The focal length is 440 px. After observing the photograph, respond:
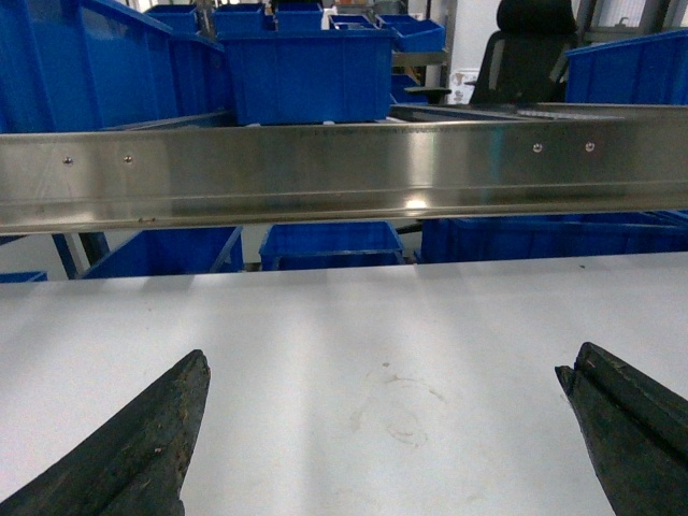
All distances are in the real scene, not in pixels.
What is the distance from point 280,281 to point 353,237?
95.7 cm

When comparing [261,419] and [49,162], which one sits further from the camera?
[49,162]

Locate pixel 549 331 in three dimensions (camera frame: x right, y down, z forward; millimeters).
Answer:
(197, 62, 436)

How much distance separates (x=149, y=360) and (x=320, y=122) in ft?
2.087

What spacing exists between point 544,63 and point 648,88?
0.730 metres

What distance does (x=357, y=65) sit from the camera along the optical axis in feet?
2.776

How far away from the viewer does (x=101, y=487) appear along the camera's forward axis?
2.49 inches

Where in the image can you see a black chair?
[527, 48]

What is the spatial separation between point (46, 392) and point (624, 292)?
588 mm

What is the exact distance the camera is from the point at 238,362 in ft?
1.308

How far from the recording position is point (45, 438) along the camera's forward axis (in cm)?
33.1

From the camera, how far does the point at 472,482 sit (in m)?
0.296

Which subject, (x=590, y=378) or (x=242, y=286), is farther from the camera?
(x=242, y=286)

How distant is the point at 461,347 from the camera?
16.31 inches

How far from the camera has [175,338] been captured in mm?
431

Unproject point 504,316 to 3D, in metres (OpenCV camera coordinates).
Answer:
(0.158, 0.049, 0.457)

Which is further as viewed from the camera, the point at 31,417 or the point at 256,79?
the point at 256,79

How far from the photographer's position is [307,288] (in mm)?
505
